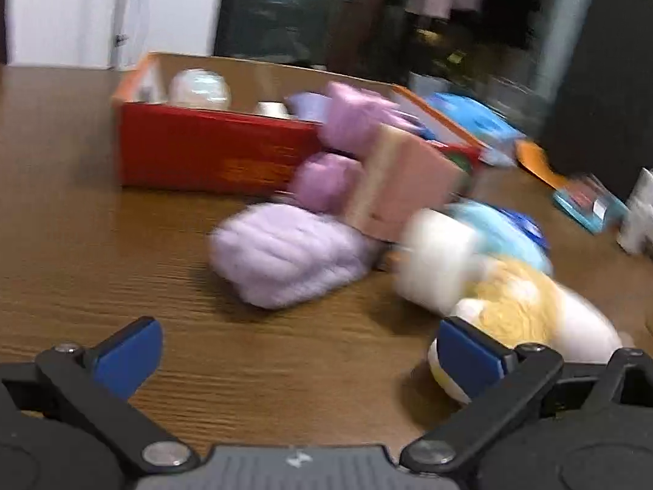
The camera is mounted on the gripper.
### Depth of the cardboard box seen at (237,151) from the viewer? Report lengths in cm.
The camera is 34.8 cm from the cardboard box seen at (237,151).

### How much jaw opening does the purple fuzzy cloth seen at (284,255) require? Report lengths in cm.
The purple fuzzy cloth seen at (284,255): about 6.2 cm.

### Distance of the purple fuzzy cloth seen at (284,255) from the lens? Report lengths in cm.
Depth: 24.9 cm.

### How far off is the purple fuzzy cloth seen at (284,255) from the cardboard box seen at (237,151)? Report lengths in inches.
Approximately 5.0 in.

